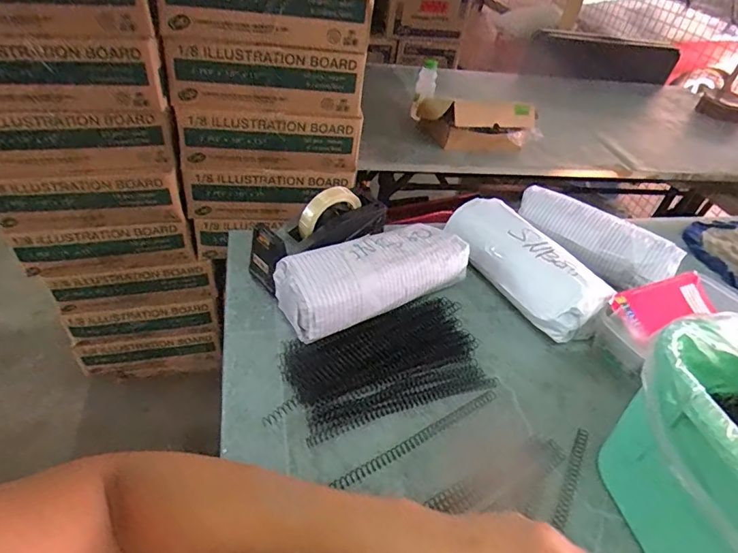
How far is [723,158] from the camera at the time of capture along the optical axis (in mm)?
1916

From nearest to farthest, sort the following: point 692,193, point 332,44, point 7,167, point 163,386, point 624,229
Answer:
point 624,229, point 332,44, point 7,167, point 163,386, point 692,193

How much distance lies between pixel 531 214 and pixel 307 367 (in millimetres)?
496

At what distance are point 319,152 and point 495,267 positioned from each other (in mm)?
623

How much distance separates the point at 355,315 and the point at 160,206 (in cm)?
85.1

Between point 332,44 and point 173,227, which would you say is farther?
point 173,227

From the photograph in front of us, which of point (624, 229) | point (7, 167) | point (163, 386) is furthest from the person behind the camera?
point (163, 386)

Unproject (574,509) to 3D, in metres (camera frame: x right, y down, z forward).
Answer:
(0.207, 0.235, 0.470)

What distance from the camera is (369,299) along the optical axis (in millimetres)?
604

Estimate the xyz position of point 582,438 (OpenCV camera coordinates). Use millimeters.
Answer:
(245, 185, 534)

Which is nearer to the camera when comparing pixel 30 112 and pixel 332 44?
pixel 332 44

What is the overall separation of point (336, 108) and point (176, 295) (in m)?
0.715

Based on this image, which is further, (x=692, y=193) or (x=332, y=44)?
(x=692, y=193)

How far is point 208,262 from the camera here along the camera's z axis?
1318 millimetres

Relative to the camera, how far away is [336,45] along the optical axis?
104.8 centimetres

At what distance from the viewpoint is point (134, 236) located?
1265 mm

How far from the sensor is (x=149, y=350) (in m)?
1.533

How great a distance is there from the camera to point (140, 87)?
3.948 ft

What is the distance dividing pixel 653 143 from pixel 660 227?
1151 mm

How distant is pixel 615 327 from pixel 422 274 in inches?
10.05

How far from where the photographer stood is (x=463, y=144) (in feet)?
4.771

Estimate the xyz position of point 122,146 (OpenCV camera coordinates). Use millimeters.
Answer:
(-622, -329, 1174)

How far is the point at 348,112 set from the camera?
3.719ft
